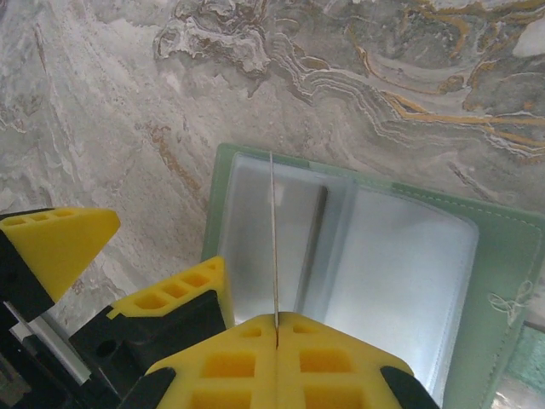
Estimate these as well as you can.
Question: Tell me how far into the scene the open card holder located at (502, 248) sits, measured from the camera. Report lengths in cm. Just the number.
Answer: 12.7

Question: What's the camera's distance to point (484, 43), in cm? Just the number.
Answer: 12.7

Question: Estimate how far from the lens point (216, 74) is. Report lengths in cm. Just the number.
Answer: 20.3

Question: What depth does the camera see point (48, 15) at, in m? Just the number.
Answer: 0.317

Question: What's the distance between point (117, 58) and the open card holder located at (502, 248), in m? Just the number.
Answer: 0.282

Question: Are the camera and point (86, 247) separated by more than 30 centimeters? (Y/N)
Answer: N

